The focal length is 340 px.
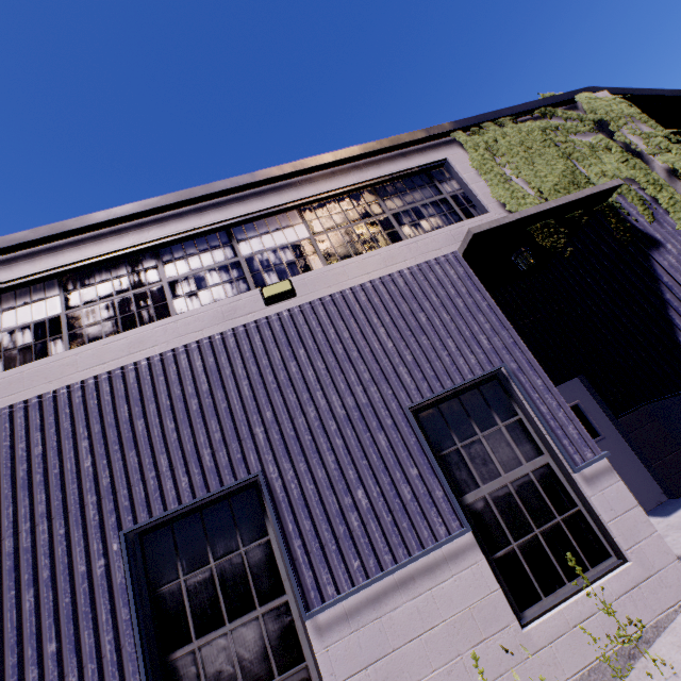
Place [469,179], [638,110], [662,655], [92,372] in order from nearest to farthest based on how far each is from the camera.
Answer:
[662,655]
[92,372]
[469,179]
[638,110]

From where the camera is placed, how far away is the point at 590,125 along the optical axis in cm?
710

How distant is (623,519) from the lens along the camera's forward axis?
3.96 m

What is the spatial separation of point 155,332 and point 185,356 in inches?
23.6

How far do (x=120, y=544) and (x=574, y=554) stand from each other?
5.08 m

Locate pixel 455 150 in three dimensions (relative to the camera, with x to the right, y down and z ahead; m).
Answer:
(2.24, -3.69, 6.62)

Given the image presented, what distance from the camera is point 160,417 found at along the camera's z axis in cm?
425

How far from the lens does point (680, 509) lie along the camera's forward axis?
5.58 metres

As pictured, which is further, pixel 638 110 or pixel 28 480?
pixel 638 110

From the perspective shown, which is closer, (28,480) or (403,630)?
(403,630)

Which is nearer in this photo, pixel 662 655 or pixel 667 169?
pixel 662 655

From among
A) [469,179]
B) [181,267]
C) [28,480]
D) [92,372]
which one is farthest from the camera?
[469,179]

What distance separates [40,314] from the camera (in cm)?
496

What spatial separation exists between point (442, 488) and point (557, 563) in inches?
58.9

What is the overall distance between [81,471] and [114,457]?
1.21 ft

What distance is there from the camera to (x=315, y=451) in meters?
4.15

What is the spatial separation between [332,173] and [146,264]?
3554mm

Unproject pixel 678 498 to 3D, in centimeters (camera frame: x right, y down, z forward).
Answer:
(591, 277, 596)

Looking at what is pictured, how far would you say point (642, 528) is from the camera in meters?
3.93

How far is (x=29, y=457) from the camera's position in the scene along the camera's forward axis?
13.1 ft

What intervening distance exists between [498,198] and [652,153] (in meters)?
3.35

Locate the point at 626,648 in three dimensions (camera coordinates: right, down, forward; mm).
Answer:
(2902, 3129, 3459)

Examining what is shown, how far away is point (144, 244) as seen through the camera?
5.43 metres
